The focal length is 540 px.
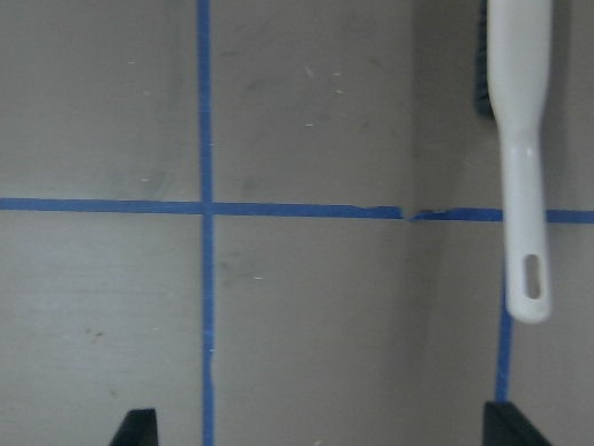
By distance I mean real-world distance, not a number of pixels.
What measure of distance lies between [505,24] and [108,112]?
0.960ft

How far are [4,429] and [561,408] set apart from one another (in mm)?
470

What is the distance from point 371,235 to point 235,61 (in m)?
0.171

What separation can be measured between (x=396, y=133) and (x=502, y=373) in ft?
0.688

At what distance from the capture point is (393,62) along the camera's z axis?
40.4cm

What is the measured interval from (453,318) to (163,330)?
23.6 centimetres

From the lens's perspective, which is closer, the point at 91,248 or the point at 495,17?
the point at 495,17

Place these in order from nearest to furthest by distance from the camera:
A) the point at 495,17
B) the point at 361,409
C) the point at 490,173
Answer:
1. the point at 495,17
2. the point at 490,173
3. the point at 361,409

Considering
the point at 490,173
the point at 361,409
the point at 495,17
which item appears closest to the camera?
the point at 495,17

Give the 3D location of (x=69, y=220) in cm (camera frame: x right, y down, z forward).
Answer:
(-18.6, -0.2, 43.1)

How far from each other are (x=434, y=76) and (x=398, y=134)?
4.9cm

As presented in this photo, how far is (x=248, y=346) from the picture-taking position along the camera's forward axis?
0.439m

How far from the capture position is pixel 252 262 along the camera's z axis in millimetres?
429

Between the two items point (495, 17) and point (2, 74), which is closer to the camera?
point (495, 17)

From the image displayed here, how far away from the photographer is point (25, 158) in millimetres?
425

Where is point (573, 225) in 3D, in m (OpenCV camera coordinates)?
(0.210, 0.002, 0.414)

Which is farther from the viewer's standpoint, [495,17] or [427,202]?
[427,202]

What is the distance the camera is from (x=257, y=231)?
42.6cm

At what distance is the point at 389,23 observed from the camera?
0.400 metres

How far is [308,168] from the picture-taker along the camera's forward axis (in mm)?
417

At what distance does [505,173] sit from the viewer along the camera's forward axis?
0.360 meters

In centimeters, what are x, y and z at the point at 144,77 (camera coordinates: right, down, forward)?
(-11.8, -11.3, 41.3)

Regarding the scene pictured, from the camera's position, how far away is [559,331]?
16.77 inches
